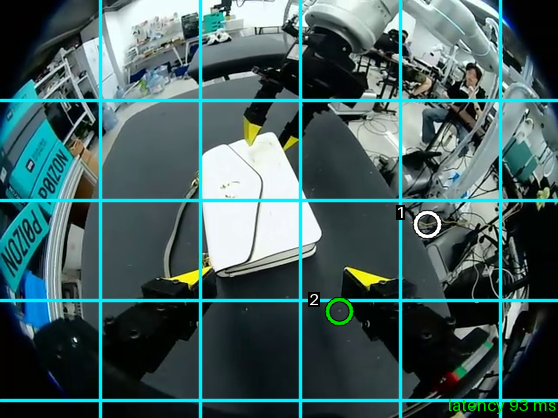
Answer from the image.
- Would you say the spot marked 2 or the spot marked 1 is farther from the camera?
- the spot marked 1
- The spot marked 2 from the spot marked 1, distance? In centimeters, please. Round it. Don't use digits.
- one hundred four centimetres
